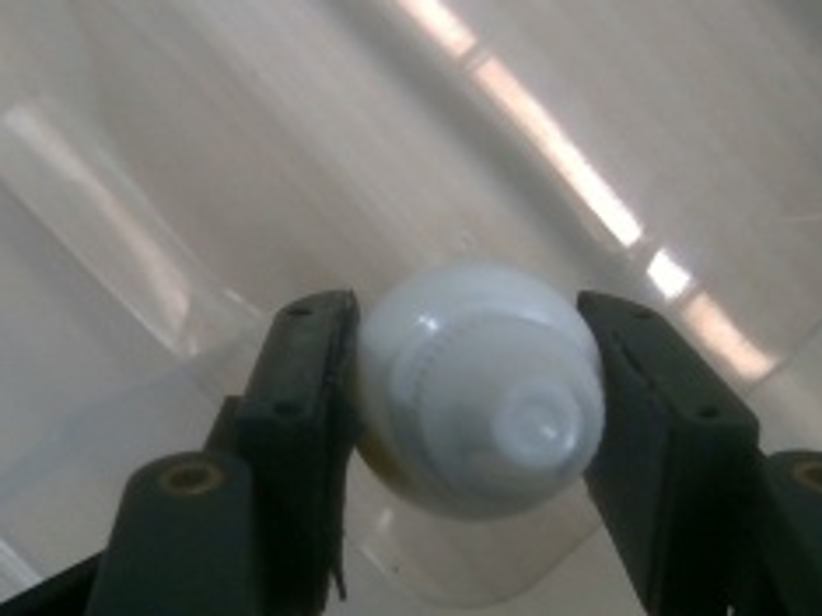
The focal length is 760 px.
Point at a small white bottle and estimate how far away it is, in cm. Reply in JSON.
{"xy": [480, 390], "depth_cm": 8.0}
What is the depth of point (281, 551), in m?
0.077
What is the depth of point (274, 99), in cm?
17.8
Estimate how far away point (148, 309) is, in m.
0.183
